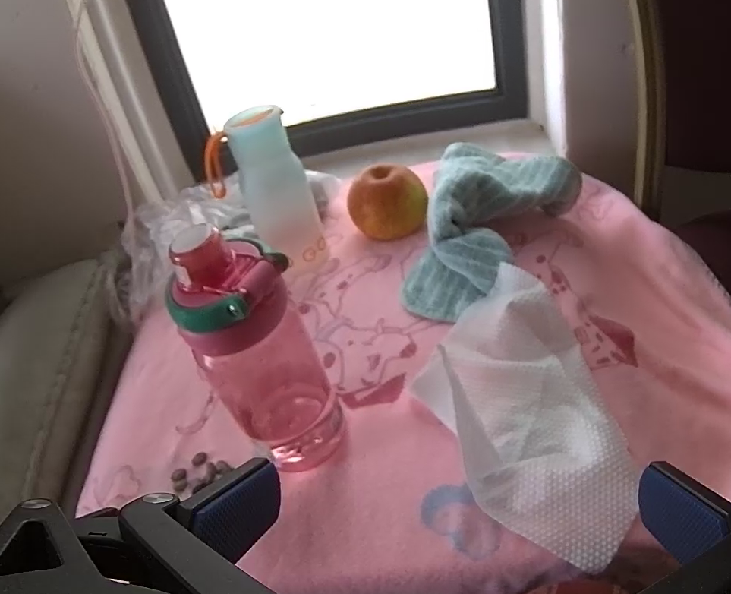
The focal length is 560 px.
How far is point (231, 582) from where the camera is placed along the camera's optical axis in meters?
0.07

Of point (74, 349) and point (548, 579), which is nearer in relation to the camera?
point (548, 579)

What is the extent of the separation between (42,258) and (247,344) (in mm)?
610

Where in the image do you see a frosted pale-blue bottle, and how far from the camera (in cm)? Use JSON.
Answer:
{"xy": [272, 192], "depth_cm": 51.1}

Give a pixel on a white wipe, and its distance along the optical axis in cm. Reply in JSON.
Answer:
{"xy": [531, 420], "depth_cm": 37.1}

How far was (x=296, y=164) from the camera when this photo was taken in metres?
0.52

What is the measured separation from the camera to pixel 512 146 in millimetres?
688

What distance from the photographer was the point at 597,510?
309mm

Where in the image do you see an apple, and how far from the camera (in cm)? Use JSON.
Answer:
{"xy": [388, 200], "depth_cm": 54.7}

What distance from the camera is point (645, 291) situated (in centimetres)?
45.8

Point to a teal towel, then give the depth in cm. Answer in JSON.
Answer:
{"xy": [476, 251], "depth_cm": 47.1}

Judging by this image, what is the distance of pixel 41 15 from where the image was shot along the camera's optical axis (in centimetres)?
51.8

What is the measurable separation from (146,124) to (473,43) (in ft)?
1.43

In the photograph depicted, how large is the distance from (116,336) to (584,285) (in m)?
0.52

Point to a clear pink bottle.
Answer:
(266, 358)

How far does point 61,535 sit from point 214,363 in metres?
0.25

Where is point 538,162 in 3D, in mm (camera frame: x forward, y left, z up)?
(542, -170, 138)

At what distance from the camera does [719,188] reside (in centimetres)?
51.4

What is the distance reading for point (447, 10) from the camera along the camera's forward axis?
0.66 m

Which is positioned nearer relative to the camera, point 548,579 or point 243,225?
point 548,579

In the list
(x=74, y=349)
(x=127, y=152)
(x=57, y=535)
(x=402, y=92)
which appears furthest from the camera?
(x=402, y=92)

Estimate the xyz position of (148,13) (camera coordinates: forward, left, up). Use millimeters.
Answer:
(631, 293, 365)

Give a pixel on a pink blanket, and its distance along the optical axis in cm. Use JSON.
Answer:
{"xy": [698, 406], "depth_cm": 36.2}
